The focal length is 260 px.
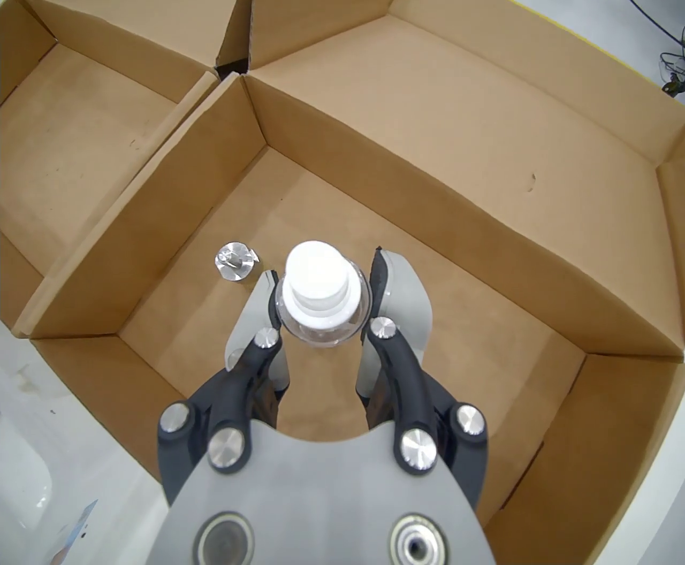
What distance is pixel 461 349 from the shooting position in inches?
7.22

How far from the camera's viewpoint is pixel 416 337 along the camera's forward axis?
3.73 inches

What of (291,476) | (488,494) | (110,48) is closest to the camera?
(291,476)

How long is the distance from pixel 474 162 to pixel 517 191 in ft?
0.103

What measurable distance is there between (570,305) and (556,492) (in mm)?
113

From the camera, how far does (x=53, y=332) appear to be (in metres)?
0.152

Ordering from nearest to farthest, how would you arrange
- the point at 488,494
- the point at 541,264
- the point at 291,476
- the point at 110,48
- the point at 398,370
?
the point at 291,476, the point at 398,370, the point at 541,264, the point at 488,494, the point at 110,48

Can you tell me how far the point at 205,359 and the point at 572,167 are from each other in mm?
311

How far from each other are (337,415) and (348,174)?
174mm

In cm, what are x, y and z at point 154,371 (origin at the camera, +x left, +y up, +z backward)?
(13.5, -7.6, -19.0)

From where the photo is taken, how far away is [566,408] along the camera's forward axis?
166 millimetres

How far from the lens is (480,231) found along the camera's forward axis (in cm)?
15.2

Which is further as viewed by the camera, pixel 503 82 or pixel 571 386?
pixel 503 82

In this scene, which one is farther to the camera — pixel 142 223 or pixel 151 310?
pixel 151 310

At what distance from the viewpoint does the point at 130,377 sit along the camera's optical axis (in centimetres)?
16.9

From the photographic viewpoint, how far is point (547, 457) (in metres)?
0.156

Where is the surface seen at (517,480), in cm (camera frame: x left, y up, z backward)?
(-13.1, -14.8, -16.3)

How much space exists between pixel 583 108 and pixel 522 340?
226 mm

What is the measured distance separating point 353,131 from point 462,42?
200mm

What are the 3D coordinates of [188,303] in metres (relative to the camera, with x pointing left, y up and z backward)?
(0.113, -0.026, -0.201)

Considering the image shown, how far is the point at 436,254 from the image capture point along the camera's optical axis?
198 millimetres

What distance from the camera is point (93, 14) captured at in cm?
18.3
